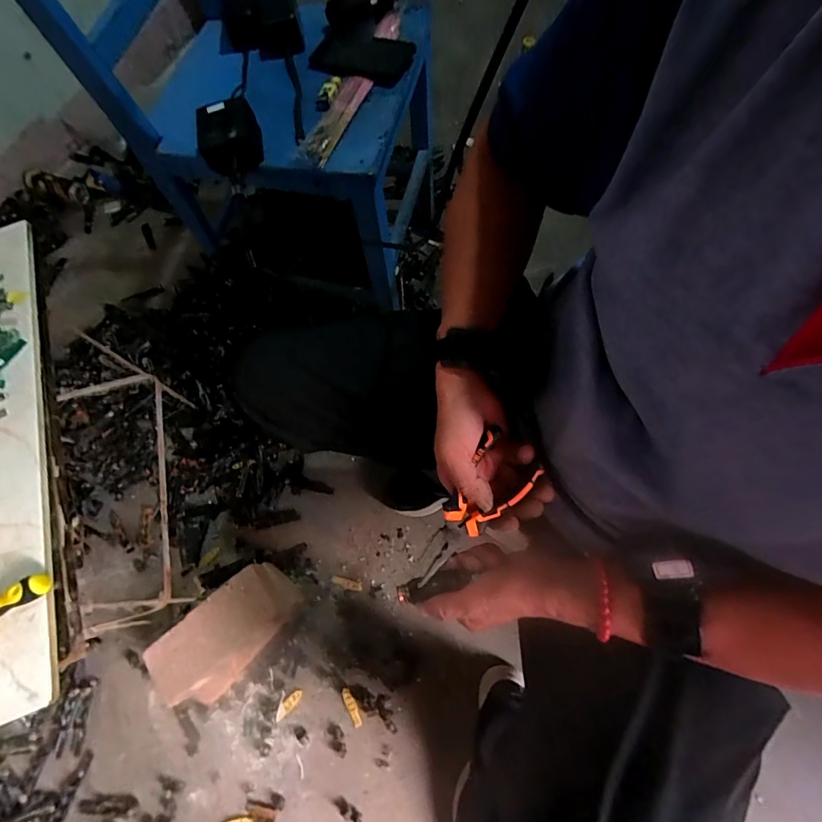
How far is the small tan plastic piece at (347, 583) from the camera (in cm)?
79.8
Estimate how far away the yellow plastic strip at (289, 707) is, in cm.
73.9
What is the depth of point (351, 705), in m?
0.731
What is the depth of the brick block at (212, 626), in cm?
74.7
